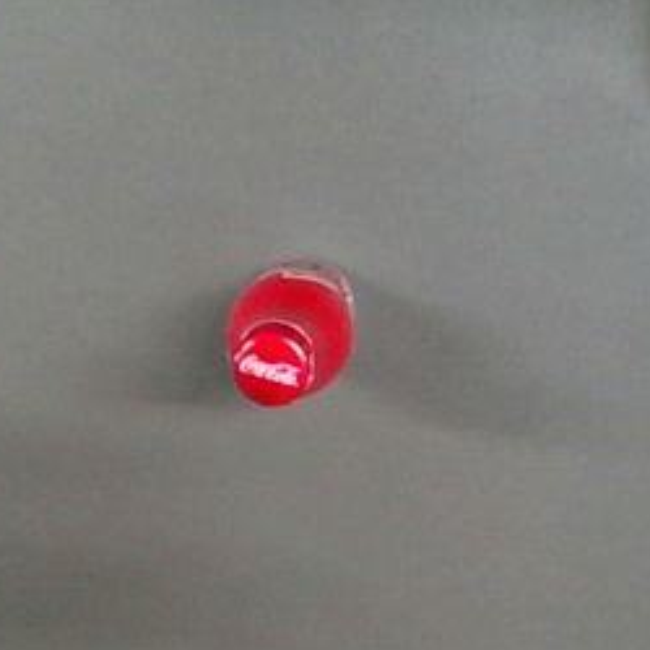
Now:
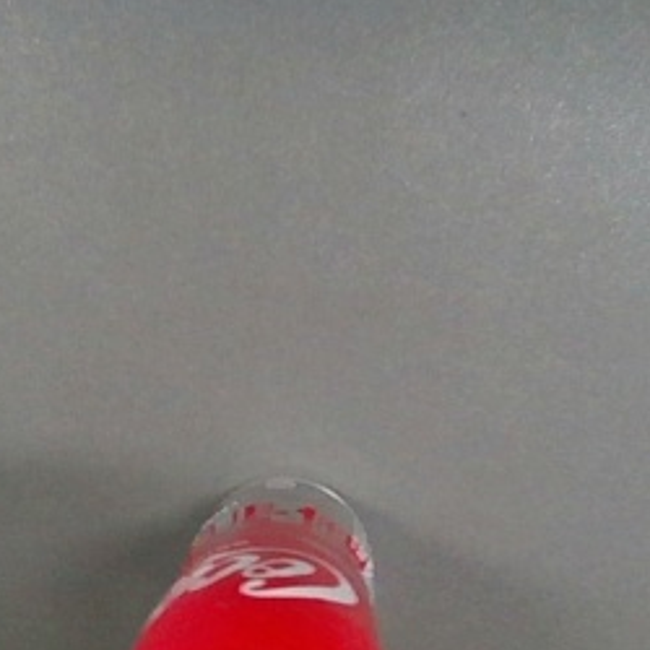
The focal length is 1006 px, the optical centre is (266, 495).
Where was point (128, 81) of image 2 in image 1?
[211, 22]
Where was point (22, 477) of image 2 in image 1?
[151, 258]
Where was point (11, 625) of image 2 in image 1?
[145, 348]
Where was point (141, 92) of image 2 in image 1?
[218, 28]
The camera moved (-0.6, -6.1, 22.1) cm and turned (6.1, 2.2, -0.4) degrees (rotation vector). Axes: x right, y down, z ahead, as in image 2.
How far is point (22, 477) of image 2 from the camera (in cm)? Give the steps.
Same point in image 1: (151, 258)
Lens distortion: small
With the camera's turn undone = (151, 258) rotated by (-6.1, -2.2, 0.4) degrees = (115, 367)
Shift in y = 367 - 477 = -110 px
Pixels from centre = 367 - 495 = -128 px
Depth = (focal length × move down - pixels from centre × move ahead) / shift = (1006 × (-6.1) - (-128) × 22.1) / (-110) = (-6136.6 - (-2828.8)) / (-110) = -3307.8 / (-110) = 30.1 cm
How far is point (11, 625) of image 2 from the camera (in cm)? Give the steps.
Same point in image 1: (145, 348)
Lens distortion: small
With the camera's turn undone = (145, 348) rotated by (-6.1, -2.2, 0.4) degrees = (108, 455)
Shift in y = 455 - 625 = -170 px
Pixels from centre = 455 - 495 = -40 px
Depth = (focal length × move down - pixels from centre × move ahead) / shift = (1006 × (-6.1) - (-40) × 22.1) / (-170) = (-6136.6 - (-884)) / (-170) = -5252.6 / (-170) = 30.9 cm
